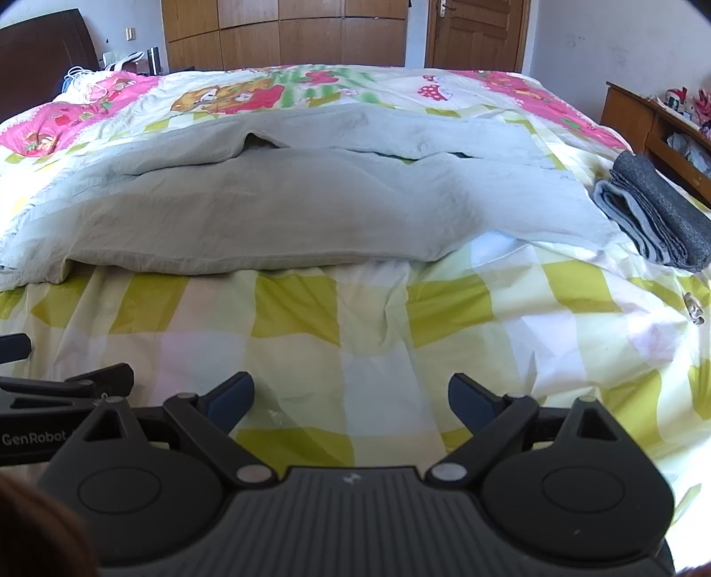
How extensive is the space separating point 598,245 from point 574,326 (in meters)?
0.14

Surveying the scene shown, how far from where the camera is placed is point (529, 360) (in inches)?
6.63

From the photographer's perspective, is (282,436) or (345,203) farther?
(345,203)

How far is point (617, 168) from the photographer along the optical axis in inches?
11.67

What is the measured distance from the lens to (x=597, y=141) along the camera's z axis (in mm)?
522

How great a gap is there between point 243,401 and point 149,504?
0.08 m

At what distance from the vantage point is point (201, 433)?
0.07 m

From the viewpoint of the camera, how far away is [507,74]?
3.393ft

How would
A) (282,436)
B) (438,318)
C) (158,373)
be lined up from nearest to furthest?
(282,436) → (158,373) → (438,318)

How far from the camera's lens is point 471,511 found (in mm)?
44

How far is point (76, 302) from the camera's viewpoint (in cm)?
19.5

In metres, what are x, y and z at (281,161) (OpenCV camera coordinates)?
(-0.073, -0.145, 0.321)

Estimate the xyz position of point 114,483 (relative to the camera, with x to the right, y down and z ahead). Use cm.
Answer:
(-4.5, 3.5, 4.3)

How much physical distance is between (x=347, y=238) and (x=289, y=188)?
9.0 cm

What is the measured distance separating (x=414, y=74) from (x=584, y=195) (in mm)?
680

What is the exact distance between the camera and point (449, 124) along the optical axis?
0.40m

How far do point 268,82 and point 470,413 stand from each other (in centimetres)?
85.0

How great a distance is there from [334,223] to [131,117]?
0.77 meters

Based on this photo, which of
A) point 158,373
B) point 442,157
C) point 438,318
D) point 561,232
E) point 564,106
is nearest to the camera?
point 158,373

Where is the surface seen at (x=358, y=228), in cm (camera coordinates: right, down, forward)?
(0.5, -5.4, 25.1)

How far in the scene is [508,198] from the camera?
0.28 metres

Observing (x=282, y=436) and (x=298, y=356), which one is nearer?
(x=282, y=436)

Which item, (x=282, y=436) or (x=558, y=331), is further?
(x=558, y=331)
